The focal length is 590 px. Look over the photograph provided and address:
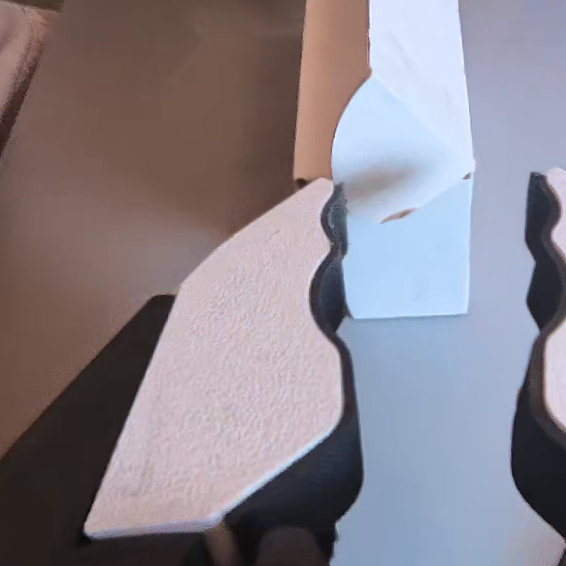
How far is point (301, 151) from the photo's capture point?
182 millimetres

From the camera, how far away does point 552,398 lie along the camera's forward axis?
0.071 meters

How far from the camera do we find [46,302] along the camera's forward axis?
12.23 inches

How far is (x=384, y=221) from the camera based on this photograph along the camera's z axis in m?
0.181
